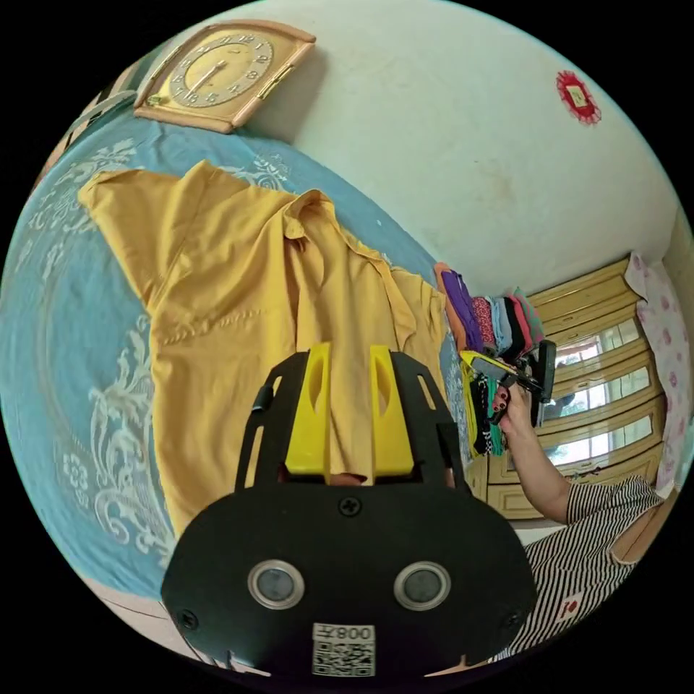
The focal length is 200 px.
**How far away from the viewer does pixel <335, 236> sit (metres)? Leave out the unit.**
0.394

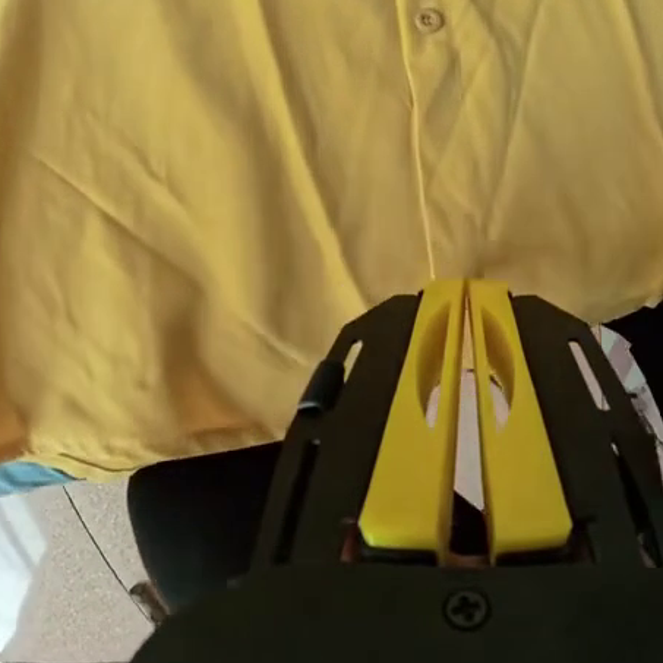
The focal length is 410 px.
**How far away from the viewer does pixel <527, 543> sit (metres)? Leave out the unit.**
0.058

